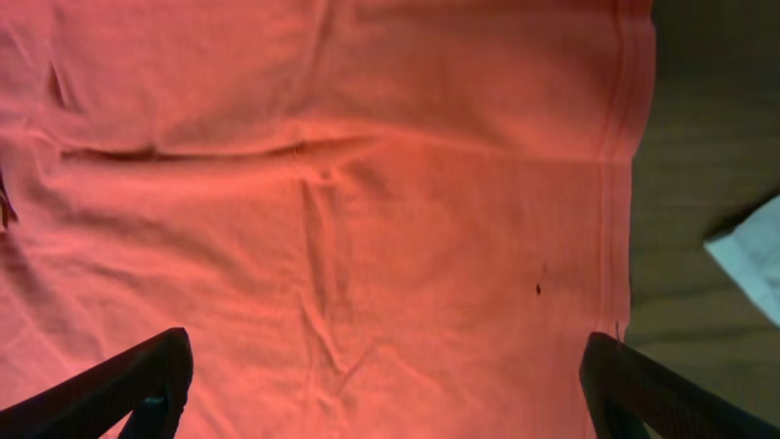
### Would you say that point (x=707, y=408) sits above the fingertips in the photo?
no

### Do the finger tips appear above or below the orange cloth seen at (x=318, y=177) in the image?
below

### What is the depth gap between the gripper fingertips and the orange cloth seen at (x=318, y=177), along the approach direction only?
14.2 cm

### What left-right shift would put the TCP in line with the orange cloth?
left 3.9 cm

